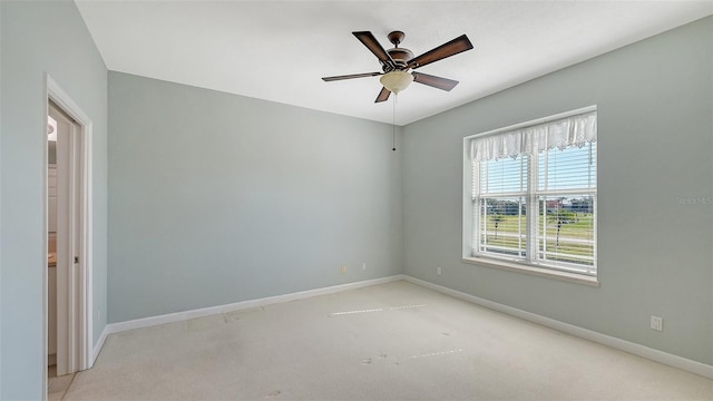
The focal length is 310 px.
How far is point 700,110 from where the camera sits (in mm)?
2395

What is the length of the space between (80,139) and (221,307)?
232 cm

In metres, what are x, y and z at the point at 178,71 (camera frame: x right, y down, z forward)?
(-1.91, -1.38, 3.28)

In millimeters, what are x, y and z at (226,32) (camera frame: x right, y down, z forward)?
(-1092, -1411, 2568)

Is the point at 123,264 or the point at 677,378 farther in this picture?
the point at 123,264

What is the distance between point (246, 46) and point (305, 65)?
600 mm

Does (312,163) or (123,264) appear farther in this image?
(312,163)

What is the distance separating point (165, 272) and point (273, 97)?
251 cm

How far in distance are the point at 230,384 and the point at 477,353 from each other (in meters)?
2.08

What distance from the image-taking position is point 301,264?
4426mm

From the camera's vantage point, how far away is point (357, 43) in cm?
272

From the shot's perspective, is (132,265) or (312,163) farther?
(312,163)

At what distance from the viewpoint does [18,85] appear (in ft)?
4.52

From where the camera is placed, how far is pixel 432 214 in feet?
15.9

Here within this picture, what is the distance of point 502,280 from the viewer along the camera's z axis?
3.80 metres

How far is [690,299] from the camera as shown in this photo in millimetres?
2439

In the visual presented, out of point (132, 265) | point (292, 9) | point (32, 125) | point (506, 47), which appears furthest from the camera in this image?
point (132, 265)

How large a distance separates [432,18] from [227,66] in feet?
6.82

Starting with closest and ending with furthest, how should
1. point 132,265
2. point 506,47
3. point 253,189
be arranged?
point 506,47 → point 132,265 → point 253,189

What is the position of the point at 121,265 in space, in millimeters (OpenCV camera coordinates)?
(-2493, 693, 3244)

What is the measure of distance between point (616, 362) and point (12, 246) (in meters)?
4.08

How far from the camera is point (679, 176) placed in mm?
2492

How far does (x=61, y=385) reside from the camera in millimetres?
2244
